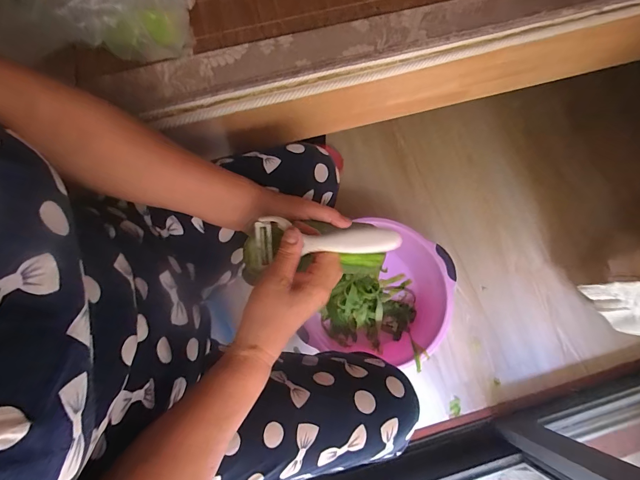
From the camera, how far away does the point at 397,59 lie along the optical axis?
0.47 m

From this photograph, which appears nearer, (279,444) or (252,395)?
(252,395)

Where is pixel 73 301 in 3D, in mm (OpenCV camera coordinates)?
(-155, 39, 213)

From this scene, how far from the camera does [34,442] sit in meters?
0.17

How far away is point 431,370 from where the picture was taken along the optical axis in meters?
0.79

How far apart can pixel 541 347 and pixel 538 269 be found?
0.19 m

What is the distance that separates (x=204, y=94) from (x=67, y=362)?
345 mm

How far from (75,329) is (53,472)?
0.07 meters

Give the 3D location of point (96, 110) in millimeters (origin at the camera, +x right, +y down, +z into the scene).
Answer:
(-197, -115, 300)

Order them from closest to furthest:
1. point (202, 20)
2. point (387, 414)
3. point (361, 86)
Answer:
1. point (387, 414)
2. point (202, 20)
3. point (361, 86)

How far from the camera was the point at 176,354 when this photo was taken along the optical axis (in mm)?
336

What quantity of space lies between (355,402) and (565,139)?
1327 mm

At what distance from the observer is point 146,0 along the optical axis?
0.34 m

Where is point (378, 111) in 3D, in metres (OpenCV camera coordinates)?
(0.103, -0.224, 0.593)

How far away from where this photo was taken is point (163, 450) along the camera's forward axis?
0.848ft

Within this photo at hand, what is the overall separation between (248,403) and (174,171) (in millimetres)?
232

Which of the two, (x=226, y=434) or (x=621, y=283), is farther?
(x=621, y=283)

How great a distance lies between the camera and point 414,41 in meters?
0.46

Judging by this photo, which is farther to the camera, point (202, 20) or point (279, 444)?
point (202, 20)

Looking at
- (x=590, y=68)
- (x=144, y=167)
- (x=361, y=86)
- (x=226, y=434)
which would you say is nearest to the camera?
(x=226, y=434)

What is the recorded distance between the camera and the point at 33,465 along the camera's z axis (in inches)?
6.61

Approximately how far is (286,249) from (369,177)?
2.250ft

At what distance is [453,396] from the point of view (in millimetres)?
780
